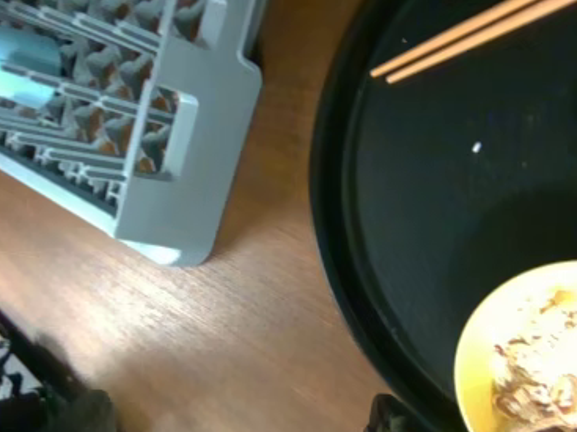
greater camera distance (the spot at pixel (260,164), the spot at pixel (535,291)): spot at pixel (260,164)
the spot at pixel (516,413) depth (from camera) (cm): 28.0
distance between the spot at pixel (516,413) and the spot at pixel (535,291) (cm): 6.7
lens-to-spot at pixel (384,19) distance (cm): 34.8
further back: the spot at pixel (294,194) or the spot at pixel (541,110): spot at pixel (294,194)
